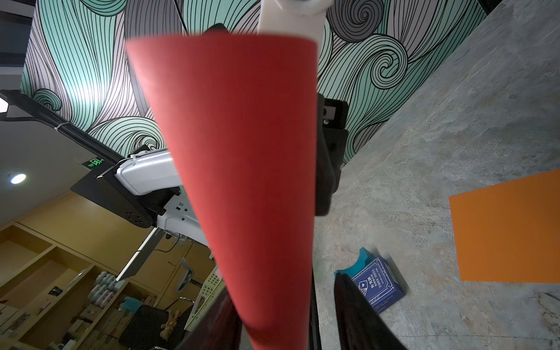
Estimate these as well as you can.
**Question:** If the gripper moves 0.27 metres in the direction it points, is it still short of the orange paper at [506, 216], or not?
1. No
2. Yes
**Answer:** 1. No

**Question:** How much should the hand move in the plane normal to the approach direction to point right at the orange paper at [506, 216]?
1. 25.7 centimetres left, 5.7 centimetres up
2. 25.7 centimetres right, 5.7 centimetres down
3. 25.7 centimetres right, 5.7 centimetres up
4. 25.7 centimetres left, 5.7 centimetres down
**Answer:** 2. 25.7 centimetres right, 5.7 centimetres down

